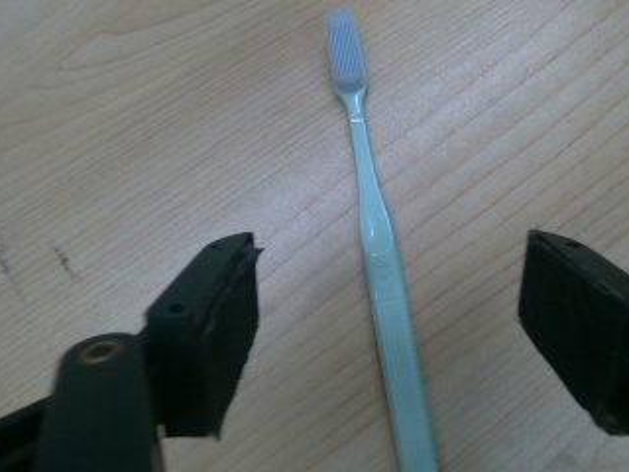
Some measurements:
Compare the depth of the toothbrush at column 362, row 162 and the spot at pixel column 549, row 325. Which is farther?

toothbrush at column 362, row 162

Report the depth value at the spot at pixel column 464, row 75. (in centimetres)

15.4

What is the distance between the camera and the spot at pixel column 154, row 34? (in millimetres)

169

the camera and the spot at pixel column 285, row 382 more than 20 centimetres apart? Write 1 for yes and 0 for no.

0

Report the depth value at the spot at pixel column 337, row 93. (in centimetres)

15.9

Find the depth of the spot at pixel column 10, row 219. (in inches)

6.8

